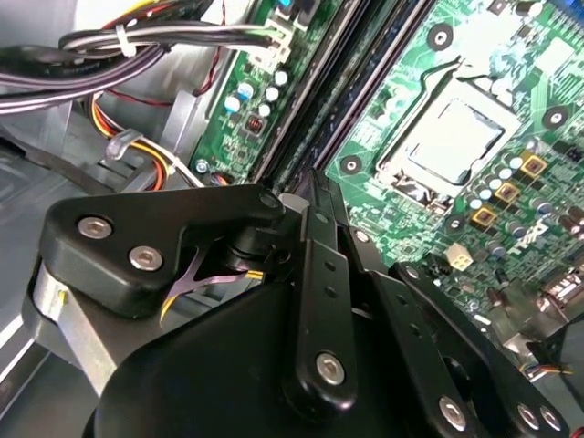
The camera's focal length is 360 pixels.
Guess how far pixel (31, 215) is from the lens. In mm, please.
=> 131 millimeters.
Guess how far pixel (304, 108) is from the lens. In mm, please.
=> 180 millimeters.
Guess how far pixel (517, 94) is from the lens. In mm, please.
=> 178 millimeters.
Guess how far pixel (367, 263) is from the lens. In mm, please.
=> 117 millimeters.
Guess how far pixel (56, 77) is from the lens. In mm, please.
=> 123 millimeters.
